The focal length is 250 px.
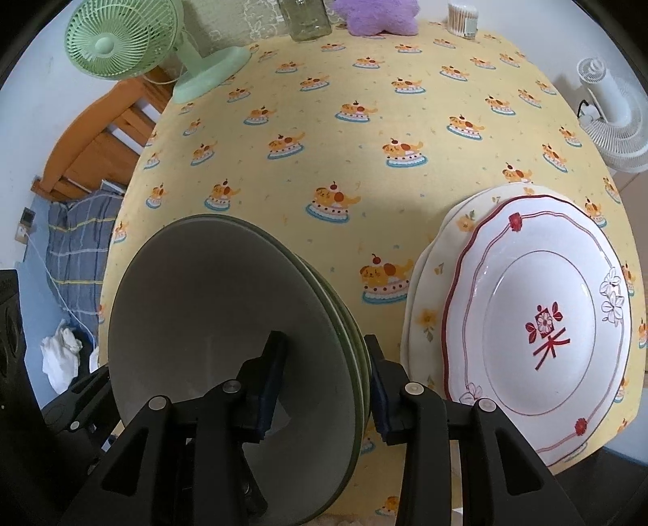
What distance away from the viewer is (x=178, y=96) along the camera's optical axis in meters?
0.310

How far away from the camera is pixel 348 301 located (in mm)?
173

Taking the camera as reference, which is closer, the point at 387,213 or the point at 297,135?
the point at 387,213

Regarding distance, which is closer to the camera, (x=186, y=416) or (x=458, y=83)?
(x=186, y=416)

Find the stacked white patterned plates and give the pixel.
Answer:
(538,323)

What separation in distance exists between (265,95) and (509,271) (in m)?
0.326

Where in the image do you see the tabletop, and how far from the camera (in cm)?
(364, 81), 22.4 cm

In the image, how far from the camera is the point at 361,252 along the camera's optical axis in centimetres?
17.9

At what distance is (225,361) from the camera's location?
125mm

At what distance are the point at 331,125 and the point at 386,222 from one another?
4.82 inches

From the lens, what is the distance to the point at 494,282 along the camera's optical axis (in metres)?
0.123

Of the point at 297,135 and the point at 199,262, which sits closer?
the point at 199,262

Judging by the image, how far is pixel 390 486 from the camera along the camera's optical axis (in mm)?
131

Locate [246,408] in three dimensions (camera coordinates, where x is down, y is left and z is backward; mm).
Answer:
(41, 24, -68)

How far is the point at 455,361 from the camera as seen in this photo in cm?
10.6

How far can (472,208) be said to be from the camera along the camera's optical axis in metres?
0.128

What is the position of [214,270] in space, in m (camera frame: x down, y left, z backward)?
(-0.003, 0.047, -0.102)

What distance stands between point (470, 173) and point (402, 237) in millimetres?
90

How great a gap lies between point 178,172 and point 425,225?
0.284 metres
